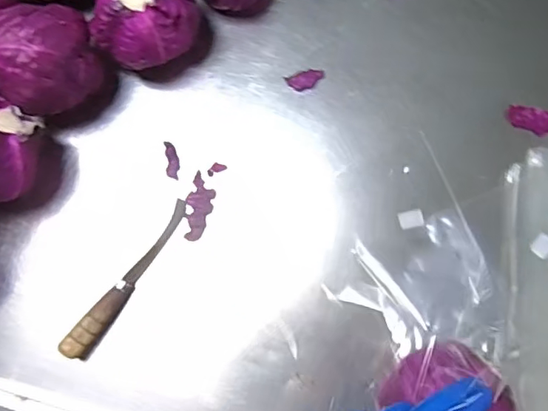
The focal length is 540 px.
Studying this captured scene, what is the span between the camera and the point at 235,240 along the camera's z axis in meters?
0.65

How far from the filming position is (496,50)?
2.147ft

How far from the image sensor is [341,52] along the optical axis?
2.220 ft

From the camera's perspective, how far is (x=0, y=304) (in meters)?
0.67

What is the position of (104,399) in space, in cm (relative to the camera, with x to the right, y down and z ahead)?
(-18.3, 21.1, 64.2)

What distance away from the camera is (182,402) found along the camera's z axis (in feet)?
2.07

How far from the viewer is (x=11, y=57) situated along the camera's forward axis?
60.4 cm

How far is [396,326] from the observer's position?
586mm

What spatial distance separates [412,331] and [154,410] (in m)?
0.30

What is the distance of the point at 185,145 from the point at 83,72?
0.471ft

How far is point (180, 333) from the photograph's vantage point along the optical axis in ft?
2.12

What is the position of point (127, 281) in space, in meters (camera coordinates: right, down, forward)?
(-0.162, 0.083, 0.642)

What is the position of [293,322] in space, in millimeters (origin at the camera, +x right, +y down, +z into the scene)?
(25, 131, 628)

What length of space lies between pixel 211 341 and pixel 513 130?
439mm

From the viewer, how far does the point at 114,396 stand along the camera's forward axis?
2.106 feet

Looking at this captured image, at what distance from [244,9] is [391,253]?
0.37 m

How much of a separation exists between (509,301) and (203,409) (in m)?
0.36
